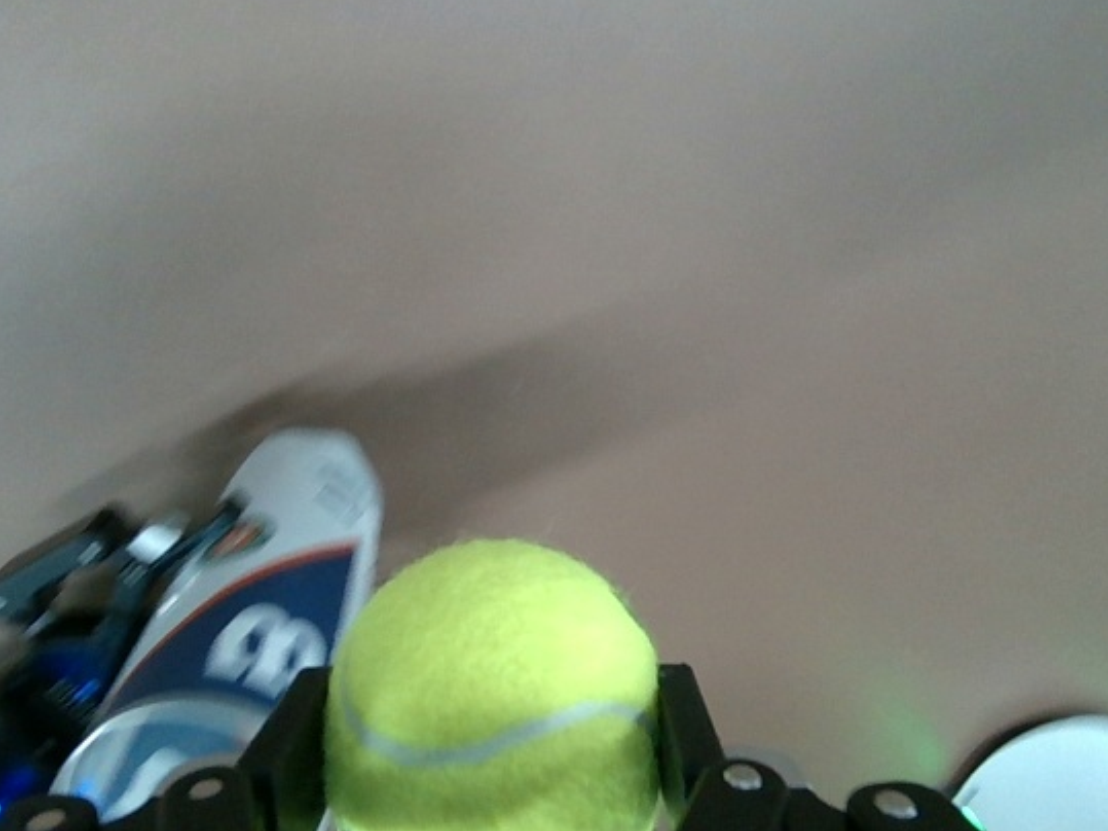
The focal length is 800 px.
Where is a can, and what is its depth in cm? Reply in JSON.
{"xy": [241, 618], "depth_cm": 27.6}
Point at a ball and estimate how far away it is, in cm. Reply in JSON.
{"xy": [490, 700], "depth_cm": 12.7}
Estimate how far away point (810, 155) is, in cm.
37.6
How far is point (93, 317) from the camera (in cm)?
37.0
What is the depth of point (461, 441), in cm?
42.4
